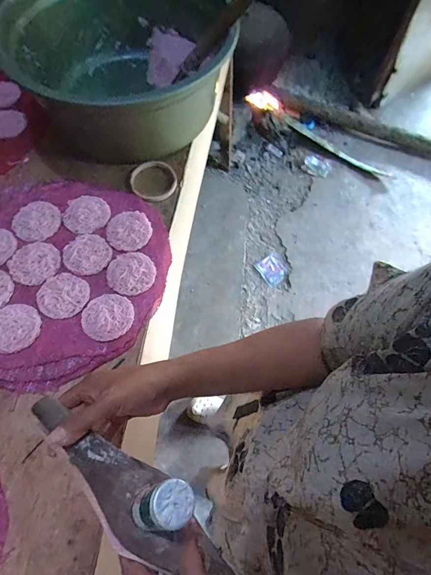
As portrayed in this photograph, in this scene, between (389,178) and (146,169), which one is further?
(389,178)

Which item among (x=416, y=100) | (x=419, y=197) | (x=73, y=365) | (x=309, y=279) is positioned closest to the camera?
(x=73, y=365)

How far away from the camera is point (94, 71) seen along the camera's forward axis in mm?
775

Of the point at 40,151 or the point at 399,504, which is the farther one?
the point at 40,151

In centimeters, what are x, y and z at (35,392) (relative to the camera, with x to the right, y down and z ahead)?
(-25.5, 14.8, 49.3)

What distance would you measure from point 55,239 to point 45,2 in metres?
0.436

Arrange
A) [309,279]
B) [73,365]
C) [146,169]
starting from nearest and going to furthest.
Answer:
[73,365], [146,169], [309,279]

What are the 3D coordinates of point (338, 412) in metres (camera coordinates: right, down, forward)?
(0.107, 0.109, 0.302)

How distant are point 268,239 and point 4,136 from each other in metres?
1.194

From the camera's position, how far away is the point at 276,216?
1737 mm

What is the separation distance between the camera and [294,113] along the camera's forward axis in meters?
1.842

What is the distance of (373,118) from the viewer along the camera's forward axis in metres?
1.896

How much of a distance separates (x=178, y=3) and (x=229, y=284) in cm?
105.5

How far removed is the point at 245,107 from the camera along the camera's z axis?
1823 millimetres

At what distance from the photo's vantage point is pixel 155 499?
0.272 metres

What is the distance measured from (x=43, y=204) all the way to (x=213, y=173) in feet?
4.141

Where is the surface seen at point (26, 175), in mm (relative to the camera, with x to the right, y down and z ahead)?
(-352, -208, 649)

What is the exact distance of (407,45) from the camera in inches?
69.85

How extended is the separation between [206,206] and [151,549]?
147.1cm

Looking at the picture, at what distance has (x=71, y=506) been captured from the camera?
1.434 ft

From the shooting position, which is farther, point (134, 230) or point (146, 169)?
point (146, 169)

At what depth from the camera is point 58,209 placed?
61.4 centimetres

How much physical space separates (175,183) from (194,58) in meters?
0.214
